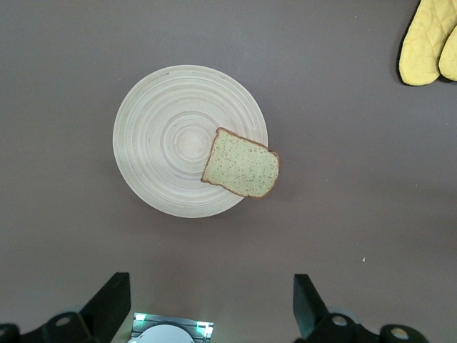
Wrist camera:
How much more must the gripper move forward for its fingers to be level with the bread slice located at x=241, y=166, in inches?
15.0 in
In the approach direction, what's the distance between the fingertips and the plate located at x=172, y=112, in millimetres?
394 mm
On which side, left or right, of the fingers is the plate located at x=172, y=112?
left
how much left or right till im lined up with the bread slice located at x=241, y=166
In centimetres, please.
right: 3.1 cm
